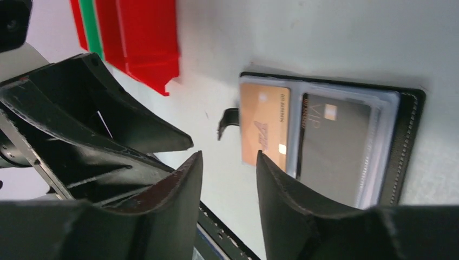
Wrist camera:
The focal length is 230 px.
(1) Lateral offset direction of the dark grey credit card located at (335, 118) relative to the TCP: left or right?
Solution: right
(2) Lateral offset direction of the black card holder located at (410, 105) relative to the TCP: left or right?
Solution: right
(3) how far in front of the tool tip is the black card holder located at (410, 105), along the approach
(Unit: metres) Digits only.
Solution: 0.014
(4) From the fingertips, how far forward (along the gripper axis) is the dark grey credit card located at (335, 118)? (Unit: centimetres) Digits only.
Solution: 3.0
